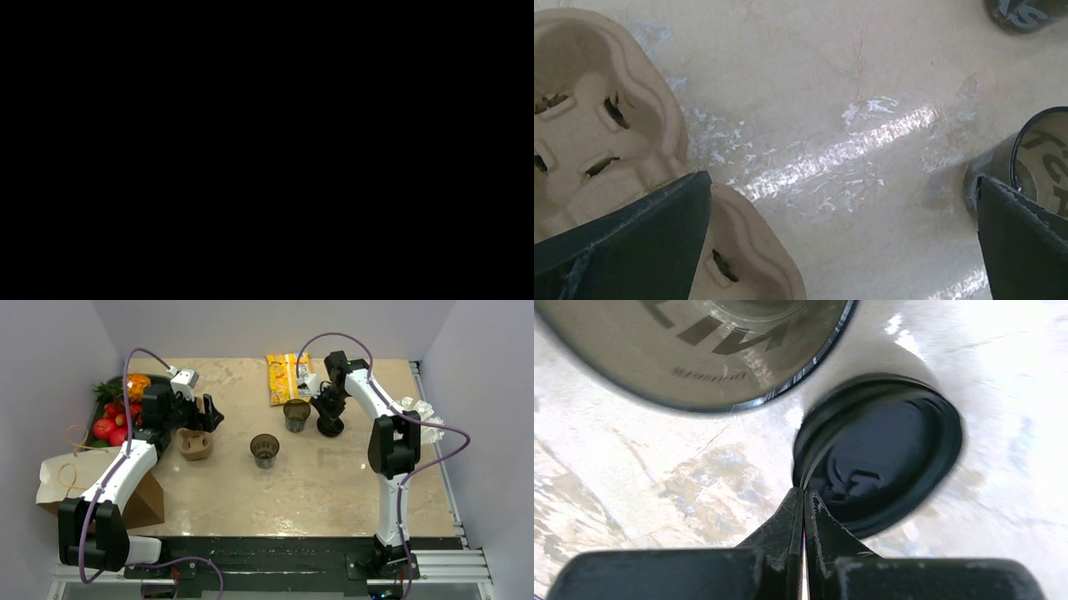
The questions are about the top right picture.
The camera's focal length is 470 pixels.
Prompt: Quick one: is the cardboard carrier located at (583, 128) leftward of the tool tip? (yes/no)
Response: Yes

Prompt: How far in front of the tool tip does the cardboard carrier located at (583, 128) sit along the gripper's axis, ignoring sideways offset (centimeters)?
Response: 8.6 centimeters

